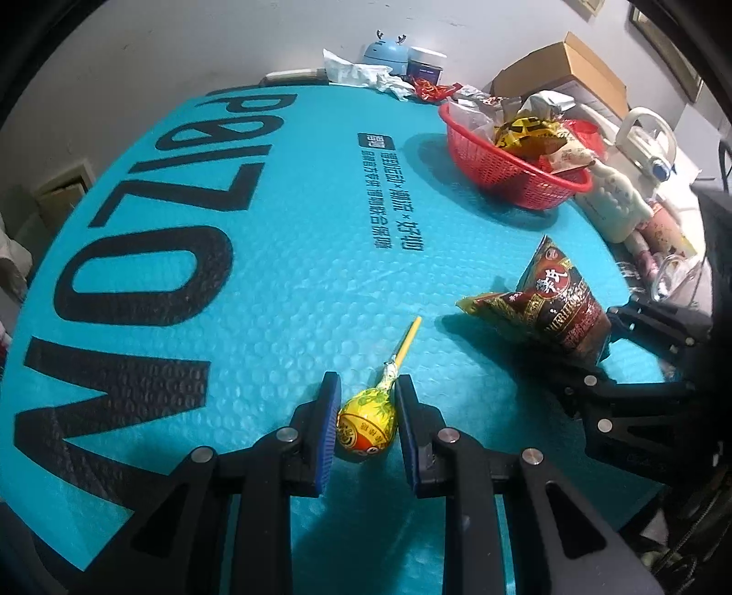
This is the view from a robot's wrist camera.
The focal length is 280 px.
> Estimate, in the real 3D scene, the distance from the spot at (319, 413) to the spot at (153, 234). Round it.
18 centimeters
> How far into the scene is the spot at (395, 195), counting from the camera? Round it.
21 centimeters
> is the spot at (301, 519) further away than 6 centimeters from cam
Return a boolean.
True
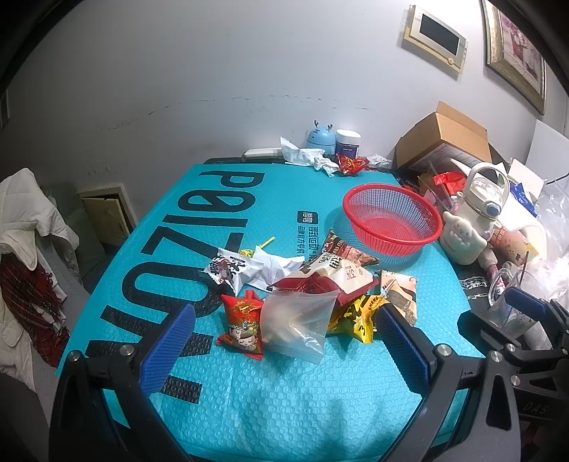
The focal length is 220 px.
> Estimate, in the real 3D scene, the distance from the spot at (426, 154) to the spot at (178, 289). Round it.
63 centimeters
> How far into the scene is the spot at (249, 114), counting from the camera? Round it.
57 centimeters
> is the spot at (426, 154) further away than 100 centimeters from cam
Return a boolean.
False
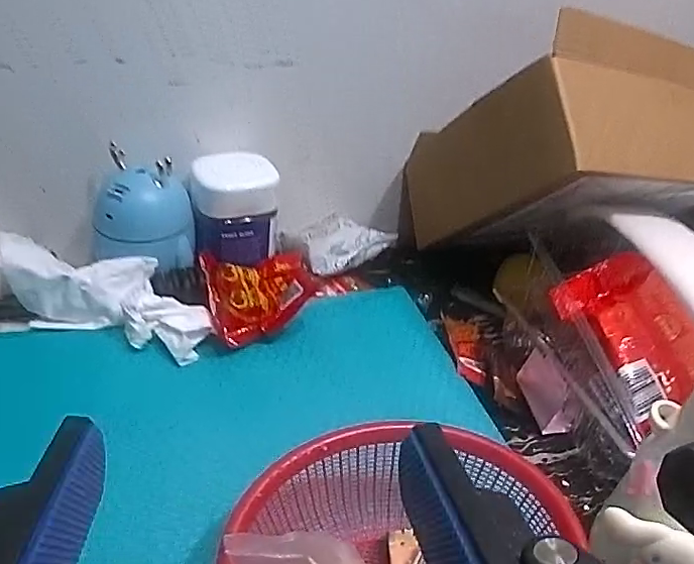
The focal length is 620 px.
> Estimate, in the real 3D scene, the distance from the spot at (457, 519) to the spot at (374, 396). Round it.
34 centimeters
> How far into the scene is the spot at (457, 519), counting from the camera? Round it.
9 centimeters
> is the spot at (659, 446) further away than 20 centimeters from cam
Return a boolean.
True
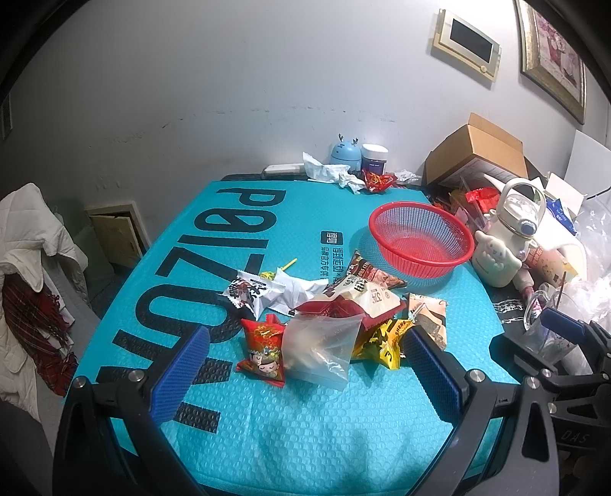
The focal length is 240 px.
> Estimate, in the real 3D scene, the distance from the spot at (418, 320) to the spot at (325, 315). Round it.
12 centimeters
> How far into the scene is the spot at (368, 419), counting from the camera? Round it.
19 centimeters
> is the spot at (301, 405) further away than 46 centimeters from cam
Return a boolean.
False
